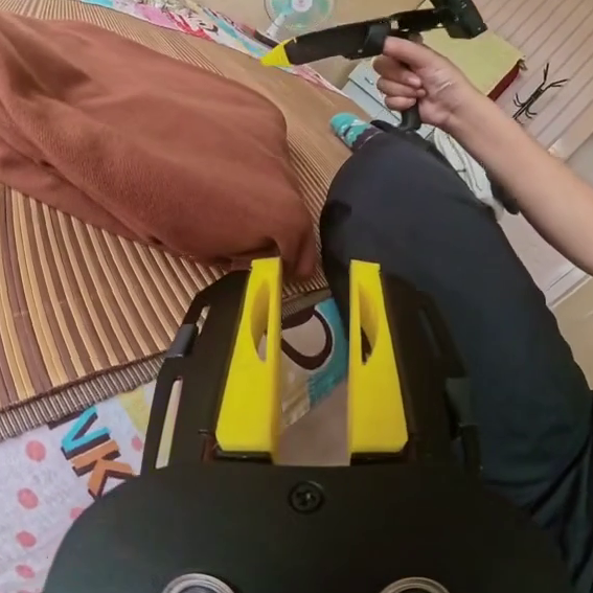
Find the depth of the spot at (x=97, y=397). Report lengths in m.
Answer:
0.130 m.
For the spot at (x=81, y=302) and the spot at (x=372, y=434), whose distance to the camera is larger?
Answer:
The spot at (x=81, y=302).
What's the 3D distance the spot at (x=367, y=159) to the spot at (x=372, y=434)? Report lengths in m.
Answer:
0.288 m.
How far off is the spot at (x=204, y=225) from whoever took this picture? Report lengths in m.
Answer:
0.198 m.
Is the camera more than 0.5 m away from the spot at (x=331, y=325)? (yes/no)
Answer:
No.
